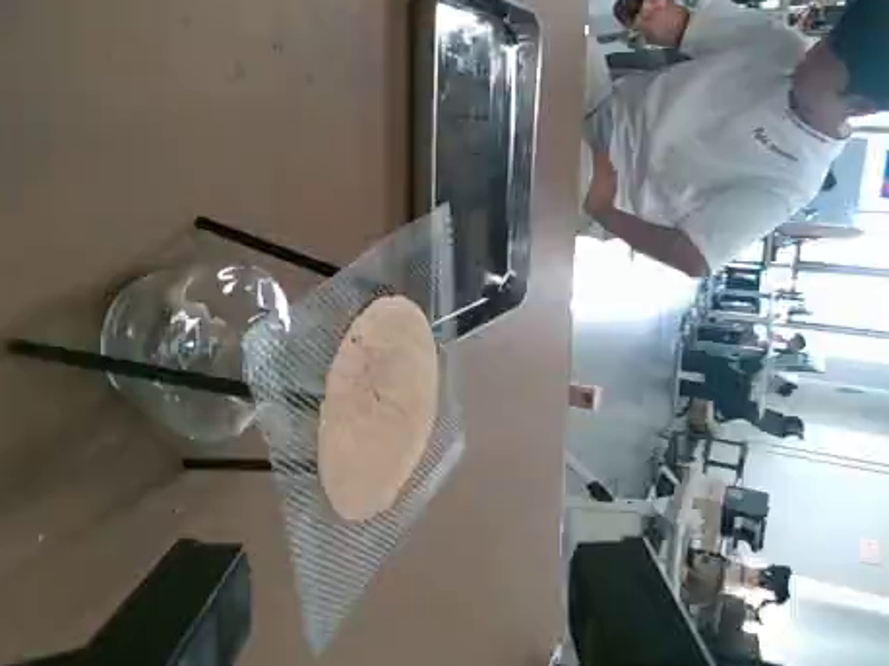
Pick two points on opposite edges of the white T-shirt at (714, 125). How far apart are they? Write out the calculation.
Actual size ≈ 41.7 cm
Endpoints: (661, 72), (797, 208)
Size in pixels = √((797 - 661)² + (208 - 72)²) = 192 px
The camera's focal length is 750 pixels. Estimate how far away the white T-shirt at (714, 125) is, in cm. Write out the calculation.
Distance from the camera = focal length × actual size / size in pixels = 750 × 41.7 / 192 = 162.9 cm
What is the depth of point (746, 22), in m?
1.57
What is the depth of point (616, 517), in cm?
278.9
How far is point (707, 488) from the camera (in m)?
2.71
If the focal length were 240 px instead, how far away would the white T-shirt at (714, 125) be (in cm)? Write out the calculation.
Distance from the camera = focal length × actual size / size in pixels = 240 × 41.7 / 192 = 52.1 cm
